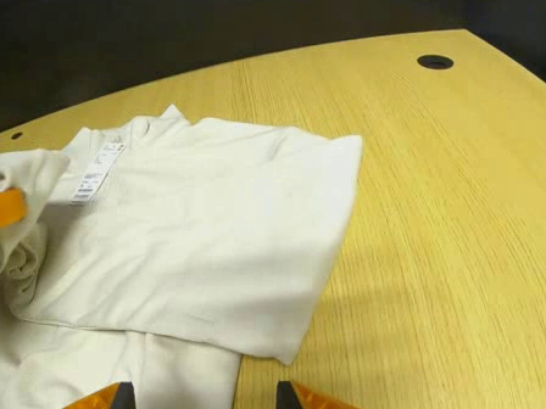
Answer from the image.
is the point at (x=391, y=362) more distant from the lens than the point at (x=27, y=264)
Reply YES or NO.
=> NO
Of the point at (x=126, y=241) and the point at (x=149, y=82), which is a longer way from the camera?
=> point at (x=149, y=82)
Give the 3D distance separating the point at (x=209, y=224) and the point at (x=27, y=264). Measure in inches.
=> 7.4
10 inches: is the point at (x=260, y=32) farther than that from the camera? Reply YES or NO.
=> YES
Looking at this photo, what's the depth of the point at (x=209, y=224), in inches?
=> 12.8
